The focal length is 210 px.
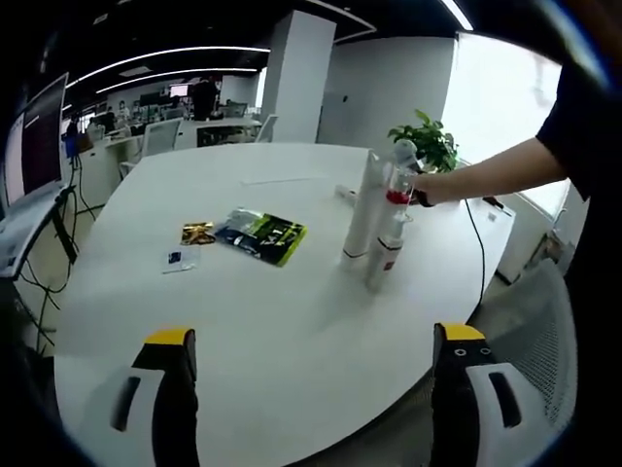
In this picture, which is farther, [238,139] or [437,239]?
[238,139]

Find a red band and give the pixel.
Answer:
[397,197]

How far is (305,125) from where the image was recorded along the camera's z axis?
113.40 inches

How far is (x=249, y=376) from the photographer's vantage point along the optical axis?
0.164 meters

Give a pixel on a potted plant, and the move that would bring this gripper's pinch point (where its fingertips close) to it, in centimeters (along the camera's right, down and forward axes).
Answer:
(428,144), offset (56.2, -48.7, 71.3)

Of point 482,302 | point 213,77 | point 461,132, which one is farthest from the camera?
point 213,77

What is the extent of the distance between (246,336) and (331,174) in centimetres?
62.1

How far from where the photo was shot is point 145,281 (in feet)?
0.727

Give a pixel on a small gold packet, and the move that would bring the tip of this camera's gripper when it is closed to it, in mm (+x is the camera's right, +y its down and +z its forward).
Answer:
[197, 233], offset (-213, -51, 211)

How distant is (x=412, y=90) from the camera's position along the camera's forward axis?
206.2cm

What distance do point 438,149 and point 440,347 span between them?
1.032m

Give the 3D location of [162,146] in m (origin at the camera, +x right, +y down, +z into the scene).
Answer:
(-1.299, -0.739, 1.285)

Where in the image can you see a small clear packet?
(179,259)

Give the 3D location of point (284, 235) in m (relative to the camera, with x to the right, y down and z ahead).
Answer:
(-0.055, 0.005, 0.367)

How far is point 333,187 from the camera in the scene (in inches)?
24.10

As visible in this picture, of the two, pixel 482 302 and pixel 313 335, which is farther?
pixel 482 302

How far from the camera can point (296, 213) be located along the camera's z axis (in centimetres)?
44.5

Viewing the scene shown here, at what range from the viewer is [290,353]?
195mm

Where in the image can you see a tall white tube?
(362, 216)

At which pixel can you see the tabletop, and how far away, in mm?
[292, 321], 230 mm

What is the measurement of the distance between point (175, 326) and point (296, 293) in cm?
16.8

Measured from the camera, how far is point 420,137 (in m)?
0.858

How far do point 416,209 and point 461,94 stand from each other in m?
2.351
